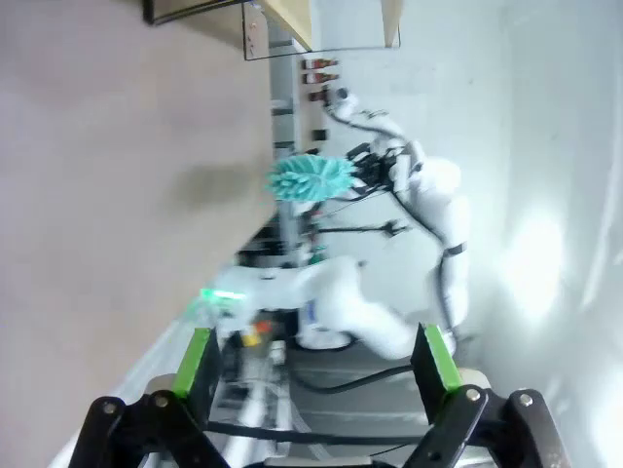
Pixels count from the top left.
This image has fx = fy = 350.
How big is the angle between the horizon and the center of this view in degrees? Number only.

10

